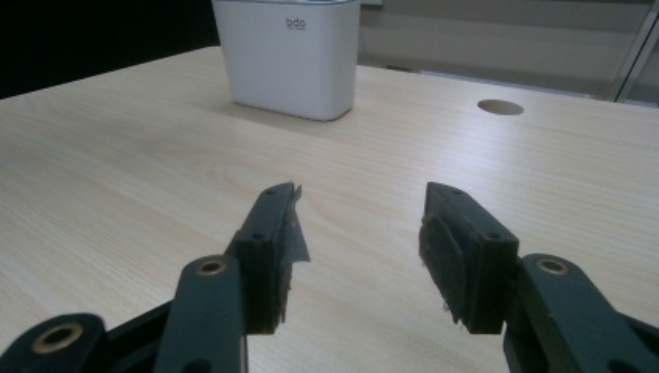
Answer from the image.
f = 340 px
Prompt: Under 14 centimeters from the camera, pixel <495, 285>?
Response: Yes

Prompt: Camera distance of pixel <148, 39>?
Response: Approximately 88.3 centimeters

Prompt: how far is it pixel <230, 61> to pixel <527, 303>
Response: Approximately 37.3 centimeters

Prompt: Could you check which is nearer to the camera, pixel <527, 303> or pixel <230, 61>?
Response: Pixel <527, 303>

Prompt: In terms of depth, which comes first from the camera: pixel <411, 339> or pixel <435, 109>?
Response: Pixel <411, 339>

